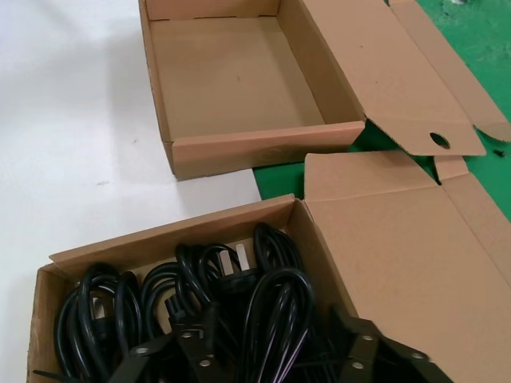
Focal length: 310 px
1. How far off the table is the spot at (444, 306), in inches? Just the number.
1.3
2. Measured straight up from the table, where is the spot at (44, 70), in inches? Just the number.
0.0
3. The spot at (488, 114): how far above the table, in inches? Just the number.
0.0
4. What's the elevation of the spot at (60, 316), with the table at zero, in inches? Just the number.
1.5
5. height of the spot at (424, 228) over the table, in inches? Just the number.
0.9
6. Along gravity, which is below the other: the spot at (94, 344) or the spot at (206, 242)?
spot at (206, 242)
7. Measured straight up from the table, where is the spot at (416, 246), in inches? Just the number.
1.2
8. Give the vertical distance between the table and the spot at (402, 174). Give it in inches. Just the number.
0.7
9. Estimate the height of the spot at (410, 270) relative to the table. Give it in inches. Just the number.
1.4
